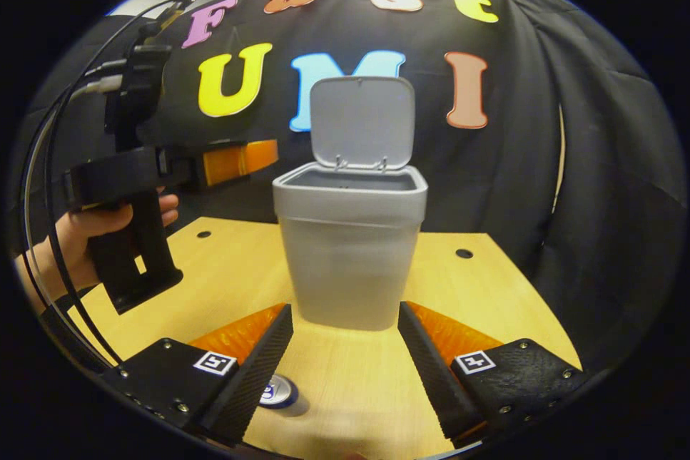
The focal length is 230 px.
**Where along the depth axis is the lid @ x=361, y=109, counting from the camera? (in inches)**
15.0 in

**I'm about to grab the grey bin @ x=352, y=197. How wide is it? (in inches)**
7.1 in

**If you measured straight from the lid @ x=361, y=109 to the grey bin @ x=352, y=197 with a ruler, what would you get? (in inches)**
9.3 in

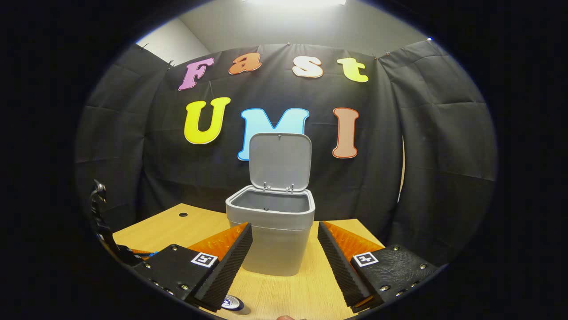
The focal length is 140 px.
**Where along the depth axis is the grey bin @ x=275, y=205, counting from the camera? (in inches)**
18.3 in

**I'm about to grab the lid @ x=278, y=150. How wide is it? (in inches)**
7.6 in

**If you measured straight from the grey bin @ x=275, y=205 to the lid @ x=278, y=150 with a ruler, what would you get? (in inches)**
8.3 in

